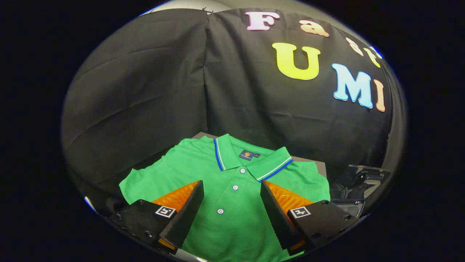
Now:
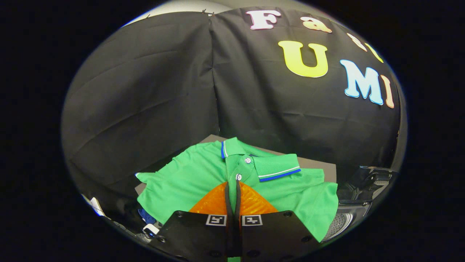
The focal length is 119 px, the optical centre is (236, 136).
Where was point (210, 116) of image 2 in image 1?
[199, 114]
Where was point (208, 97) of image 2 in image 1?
[198, 95]
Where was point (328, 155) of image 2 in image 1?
[316, 156]
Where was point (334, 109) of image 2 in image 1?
[322, 111]
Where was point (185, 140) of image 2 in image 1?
[172, 138]
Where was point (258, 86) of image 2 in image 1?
[248, 86]
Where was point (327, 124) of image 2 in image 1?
[315, 125]
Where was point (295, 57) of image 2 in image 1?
[287, 59]
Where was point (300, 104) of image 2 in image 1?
[288, 105]
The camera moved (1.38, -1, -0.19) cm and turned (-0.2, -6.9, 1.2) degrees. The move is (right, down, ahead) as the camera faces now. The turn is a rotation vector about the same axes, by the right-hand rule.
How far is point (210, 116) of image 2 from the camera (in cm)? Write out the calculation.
Same point in image 1: (199, 114)
Lens distortion: small
With the camera's turn undone = (199, 114) rotated by (0.2, 6.9, -1.2) degrees = (214, 115)
Disparity in x = 214 - 210 = 4 px, too small to triangulate
Estimated depth: about 83.4 cm
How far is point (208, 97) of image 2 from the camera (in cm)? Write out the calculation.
Same point in image 1: (198, 95)
Lens distortion: too large to triangulate
Estimated depth: about 76.9 cm
